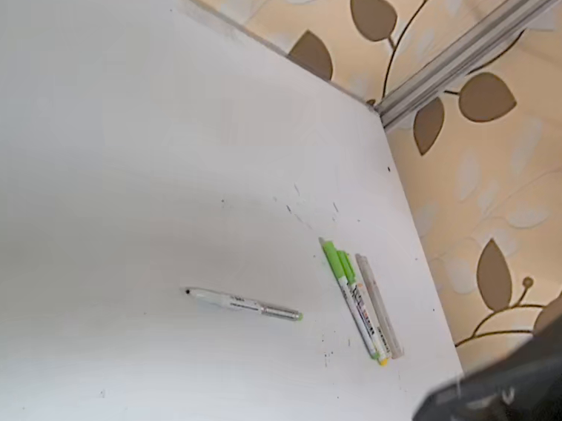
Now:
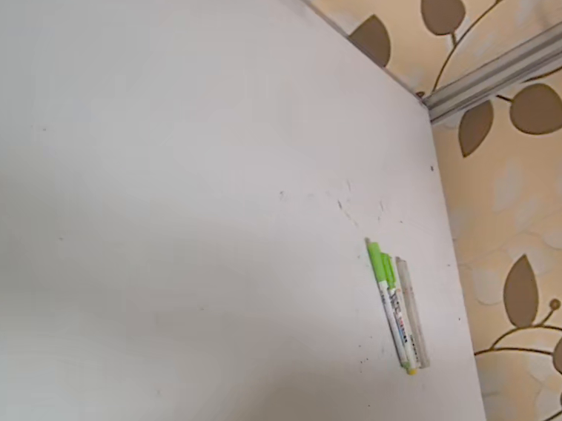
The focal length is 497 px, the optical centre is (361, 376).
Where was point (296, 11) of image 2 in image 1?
[226, 35]
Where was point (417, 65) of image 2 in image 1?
[361, 73]
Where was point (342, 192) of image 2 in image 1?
[291, 197]
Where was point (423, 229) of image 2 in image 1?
[384, 226]
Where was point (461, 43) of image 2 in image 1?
[400, 45]
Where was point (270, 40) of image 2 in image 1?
[200, 63]
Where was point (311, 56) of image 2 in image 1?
[245, 74]
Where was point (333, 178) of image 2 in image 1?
[279, 185]
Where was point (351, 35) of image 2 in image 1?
[289, 54]
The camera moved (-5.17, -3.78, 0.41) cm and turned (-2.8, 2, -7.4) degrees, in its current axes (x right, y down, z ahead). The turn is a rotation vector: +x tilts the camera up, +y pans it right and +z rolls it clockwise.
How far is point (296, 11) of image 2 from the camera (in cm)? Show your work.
Same point in image 1: (226, 35)
Lens distortion: small, but non-square pixels can throw off triangulation
Depth ≈ 53.4 cm
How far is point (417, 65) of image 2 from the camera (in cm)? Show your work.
Same point in image 1: (361, 73)
Lens distortion: small, but non-square pixels can throw off triangulation
Depth ≈ 75.7 cm
